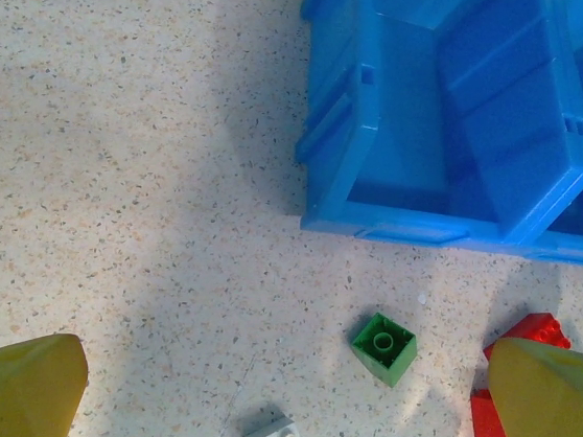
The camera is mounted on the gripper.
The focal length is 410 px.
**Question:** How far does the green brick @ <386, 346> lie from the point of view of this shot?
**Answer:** ~287 mm

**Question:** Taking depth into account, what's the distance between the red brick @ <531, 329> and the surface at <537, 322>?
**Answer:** ~10 mm

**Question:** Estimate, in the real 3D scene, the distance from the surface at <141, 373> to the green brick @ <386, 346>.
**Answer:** ~162 mm

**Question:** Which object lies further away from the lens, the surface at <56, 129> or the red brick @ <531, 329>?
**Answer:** the red brick @ <531, 329>

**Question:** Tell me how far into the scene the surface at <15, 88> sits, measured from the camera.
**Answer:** ~262 mm

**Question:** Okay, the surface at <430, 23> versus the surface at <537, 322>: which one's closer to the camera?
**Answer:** the surface at <537, 322>

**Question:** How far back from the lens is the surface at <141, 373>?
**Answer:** ~246 mm

